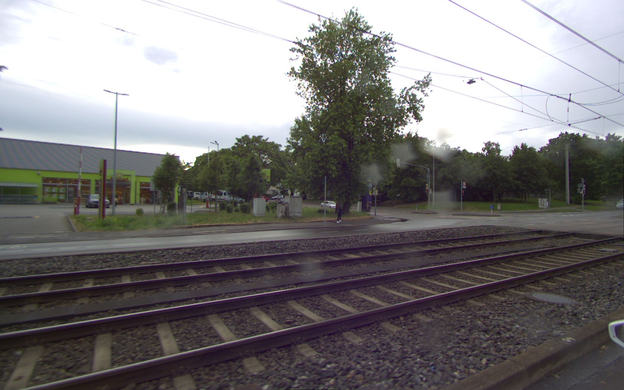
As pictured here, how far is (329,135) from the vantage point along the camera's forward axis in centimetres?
2708

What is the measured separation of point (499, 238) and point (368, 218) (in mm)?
10957

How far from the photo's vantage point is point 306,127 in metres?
24.4

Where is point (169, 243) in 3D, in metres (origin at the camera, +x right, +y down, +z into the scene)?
(-4.79, 1.47, 10.55)

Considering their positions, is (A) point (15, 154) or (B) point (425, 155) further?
(B) point (425, 155)

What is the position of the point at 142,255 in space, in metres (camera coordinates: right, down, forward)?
(-4.37, 1.42, 8.13)

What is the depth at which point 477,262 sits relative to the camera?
8400 mm

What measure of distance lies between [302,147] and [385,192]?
133ft

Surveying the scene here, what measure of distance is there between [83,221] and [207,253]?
12084 mm

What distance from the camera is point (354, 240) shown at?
11.3 meters

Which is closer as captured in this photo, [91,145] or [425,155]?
[91,145]

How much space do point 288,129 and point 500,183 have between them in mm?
39720

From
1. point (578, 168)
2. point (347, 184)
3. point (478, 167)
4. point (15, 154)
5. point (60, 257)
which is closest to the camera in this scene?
point (60, 257)

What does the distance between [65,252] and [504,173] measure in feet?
184

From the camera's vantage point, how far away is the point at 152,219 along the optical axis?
59.9 feet

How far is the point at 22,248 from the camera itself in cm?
987

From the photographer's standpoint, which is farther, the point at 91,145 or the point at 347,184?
the point at 91,145

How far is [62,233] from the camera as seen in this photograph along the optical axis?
1376cm

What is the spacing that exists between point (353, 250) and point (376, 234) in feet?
8.13

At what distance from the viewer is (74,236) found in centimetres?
1343

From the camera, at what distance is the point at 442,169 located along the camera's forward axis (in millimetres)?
55579

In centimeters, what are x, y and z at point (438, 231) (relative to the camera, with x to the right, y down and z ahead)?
(538, 143, 1383)

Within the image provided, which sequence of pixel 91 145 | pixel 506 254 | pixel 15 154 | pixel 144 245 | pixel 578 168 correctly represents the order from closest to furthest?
pixel 506 254, pixel 144 245, pixel 15 154, pixel 91 145, pixel 578 168
